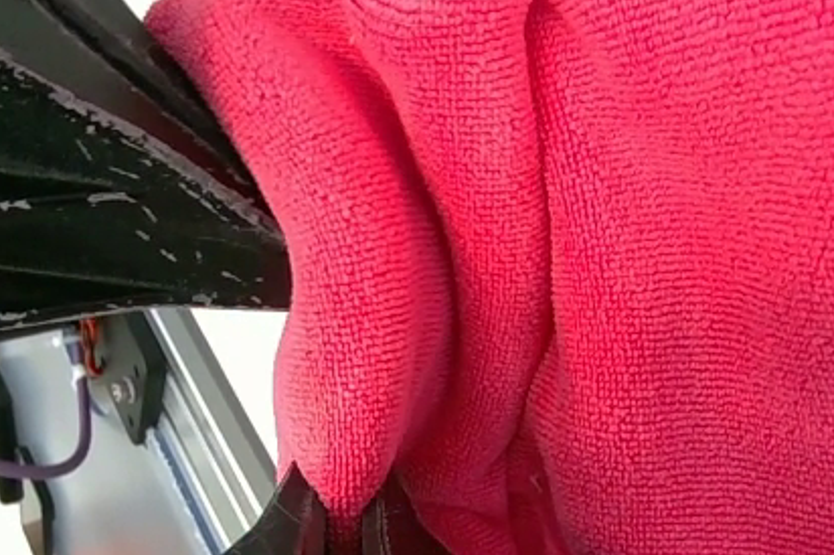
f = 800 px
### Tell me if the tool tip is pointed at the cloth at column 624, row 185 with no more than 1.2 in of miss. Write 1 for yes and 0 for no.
0

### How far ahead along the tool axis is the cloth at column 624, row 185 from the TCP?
Around 0.6 cm to go.

